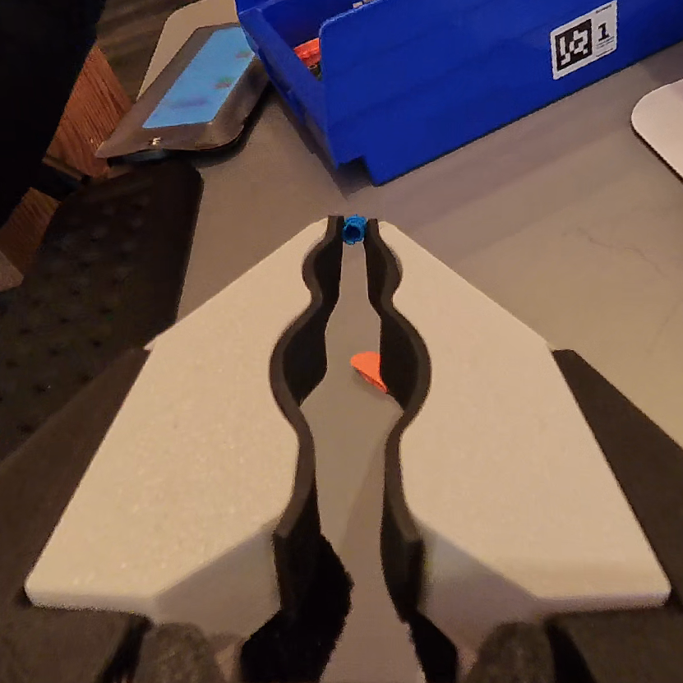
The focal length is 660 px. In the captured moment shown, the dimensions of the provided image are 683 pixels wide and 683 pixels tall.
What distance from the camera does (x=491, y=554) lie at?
70mm

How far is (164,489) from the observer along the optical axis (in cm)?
7.6

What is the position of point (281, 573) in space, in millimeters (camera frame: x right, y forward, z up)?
(-6, 74, -24)

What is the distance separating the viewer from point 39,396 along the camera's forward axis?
12.23 inches

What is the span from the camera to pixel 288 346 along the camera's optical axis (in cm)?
9.7

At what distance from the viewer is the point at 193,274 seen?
0.368 meters

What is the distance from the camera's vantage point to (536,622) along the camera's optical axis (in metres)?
0.065

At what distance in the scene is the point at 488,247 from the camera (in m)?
0.313

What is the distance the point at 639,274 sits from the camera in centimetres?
27.6

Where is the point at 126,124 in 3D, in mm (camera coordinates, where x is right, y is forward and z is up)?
(-157, 476, 162)

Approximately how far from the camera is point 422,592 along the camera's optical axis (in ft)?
0.247
